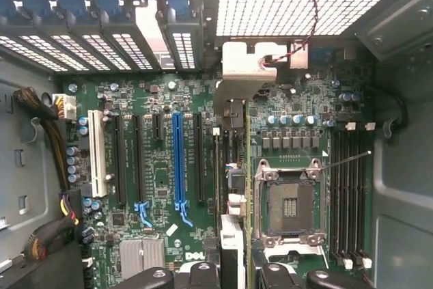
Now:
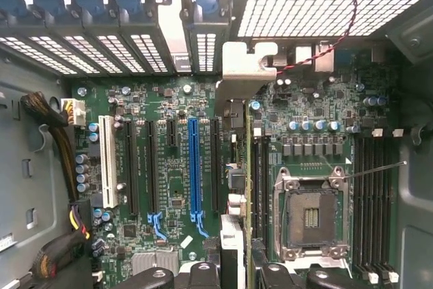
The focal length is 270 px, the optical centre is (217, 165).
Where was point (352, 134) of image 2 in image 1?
[328, 128]
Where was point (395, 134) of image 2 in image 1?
[368, 127]
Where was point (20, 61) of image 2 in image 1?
[12, 58]
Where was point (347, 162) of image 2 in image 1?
[324, 154]
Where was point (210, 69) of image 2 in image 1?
[192, 66]
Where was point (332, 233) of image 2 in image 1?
[310, 222]
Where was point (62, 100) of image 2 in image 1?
[53, 95]
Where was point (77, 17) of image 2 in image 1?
[62, 18]
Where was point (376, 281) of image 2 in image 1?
[351, 267]
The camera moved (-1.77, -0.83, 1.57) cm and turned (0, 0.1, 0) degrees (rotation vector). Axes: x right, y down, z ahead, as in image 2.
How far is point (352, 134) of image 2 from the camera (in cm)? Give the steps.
In image 1: (328, 128)
Lens distortion: small
Without the rotation = (328, 128) rotated by (0, -0.1, 0) degrees = (327, 128)
Disparity in x = 327 - 352 = -25 px
Pixels from centre = 327 - 217 = 110 px
Depth = (focal length * move right - pixels from centre * move ahead) / disparity = (270 * (-1.77) - 110 * 1.57) / (-25) = (-477.9 - 172.7) / (-25) = -650.6 / (-25) = 26.0 cm
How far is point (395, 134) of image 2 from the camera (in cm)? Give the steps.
In image 1: (368, 127)
Lens distortion: small
Without the rotation = (368, 127) rotated by (0, -0.1, 0) degrees = (367, 127)
Disparity in x = 367 - 395 = -28 px
Pixels from centre = 367 - 217 = 150 px
Depth = (focal length * move right - pixels from centre * move ahead) / disparity = (270 * (-1.77) - 150 * 1.57) / (-28) = (-477.9 - 235.5) / (-28) = -713.4 / (-28) = 25.5 cm
